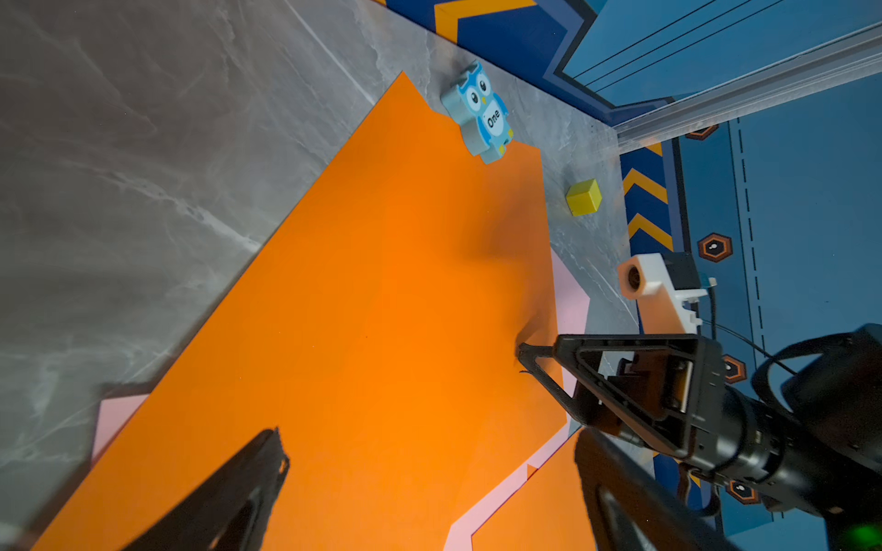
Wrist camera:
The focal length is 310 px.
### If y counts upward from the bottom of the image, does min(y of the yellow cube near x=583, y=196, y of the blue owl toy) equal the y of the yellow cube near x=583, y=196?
yes

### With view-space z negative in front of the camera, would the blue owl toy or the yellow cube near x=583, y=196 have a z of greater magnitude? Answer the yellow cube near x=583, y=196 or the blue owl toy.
the yellow cube

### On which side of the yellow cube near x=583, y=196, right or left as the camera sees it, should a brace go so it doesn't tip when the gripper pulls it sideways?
left

